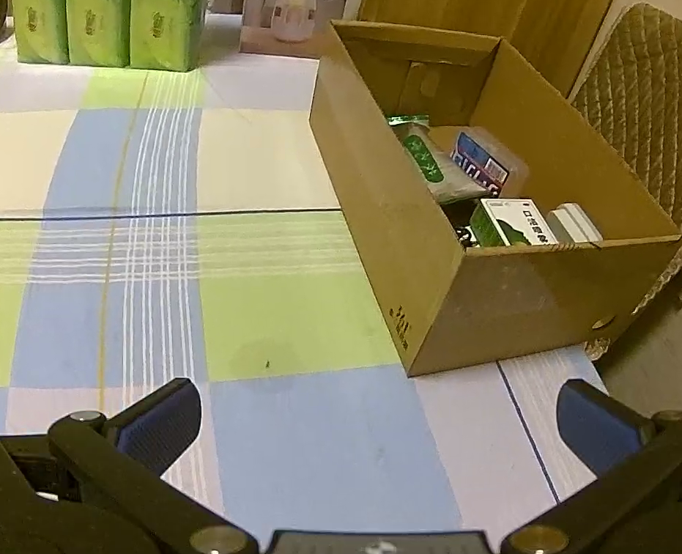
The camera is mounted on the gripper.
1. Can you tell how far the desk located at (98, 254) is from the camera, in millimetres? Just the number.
404
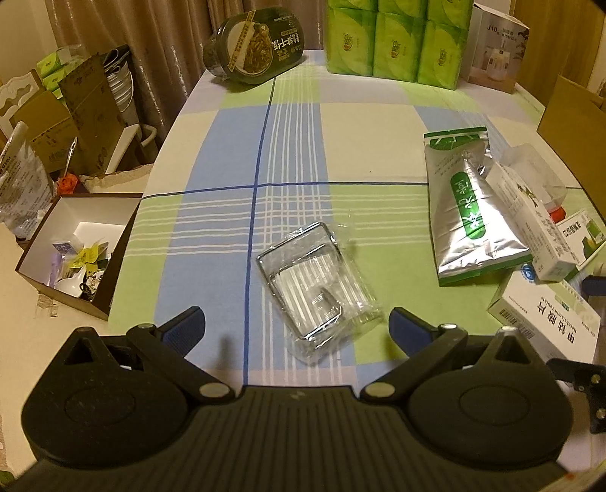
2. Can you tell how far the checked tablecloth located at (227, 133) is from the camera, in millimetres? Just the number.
317
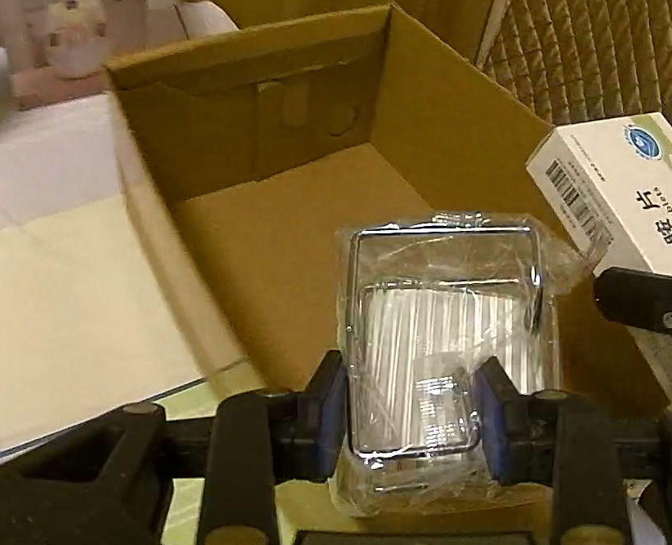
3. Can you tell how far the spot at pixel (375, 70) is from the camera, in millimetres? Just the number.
422
